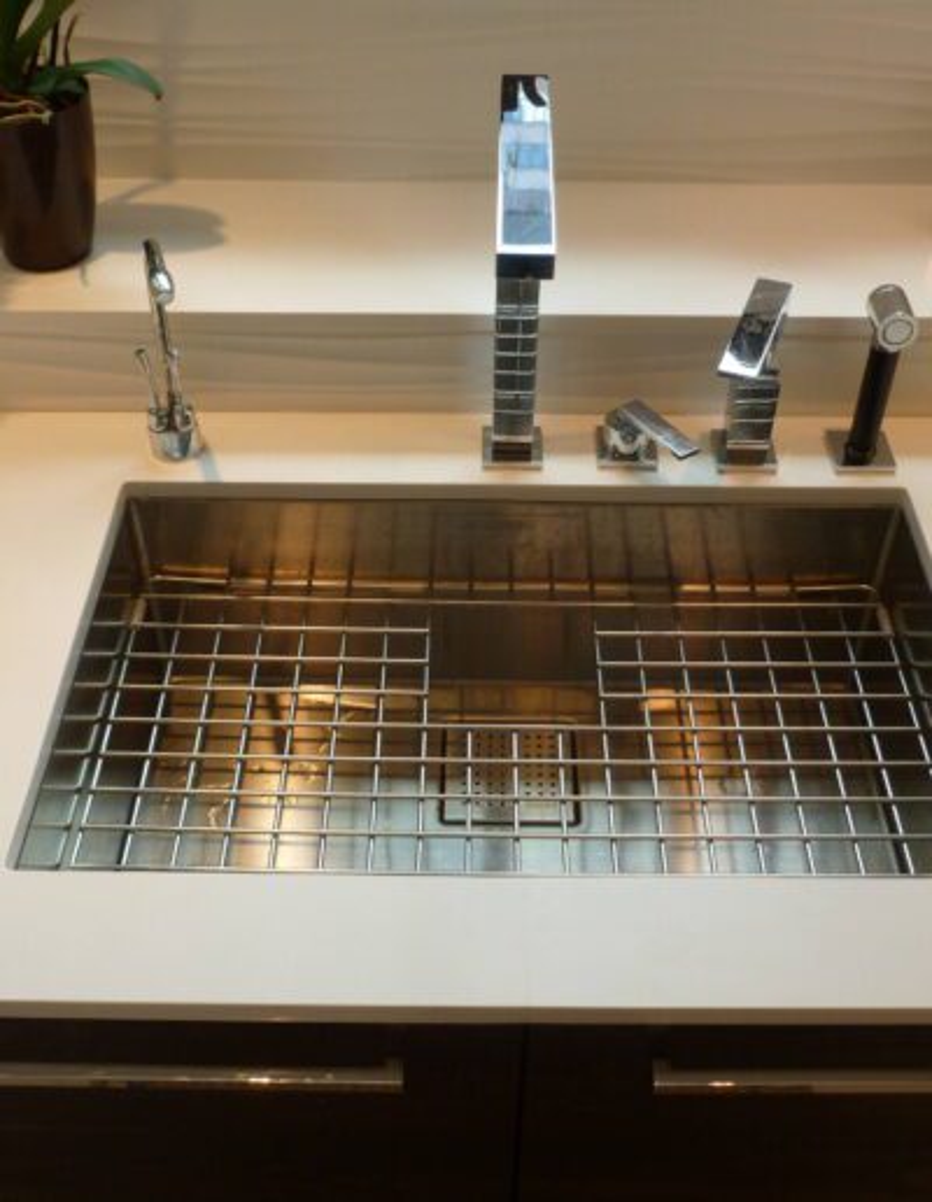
Input: Tell me how far it is between the chrome fixture at (520, 266) and the square drain cover at (509, 776). Measure in m. Leave out the unit.
Output: 0.5
Input: Tell me how far it is between the chrome lever handle at (639, 436) and the point at (85, 422). Measure in m. Leave out the unit.
Output: 0.5
Input: Tell me how far it is between the point at (264, 970) and the point at (891, 1023). Measure in m. Leave out the unit.
Output: 0.4
Input: Of the square drain cover at (509, 776) and the chrome fixture at (520, 266), which has the smaller depth?
Output: chrome fixture
Input: Estimate the camera's range to the chrome lever handle at (639, 436). Measure in m. Leave out the unit.
Output: 1.6
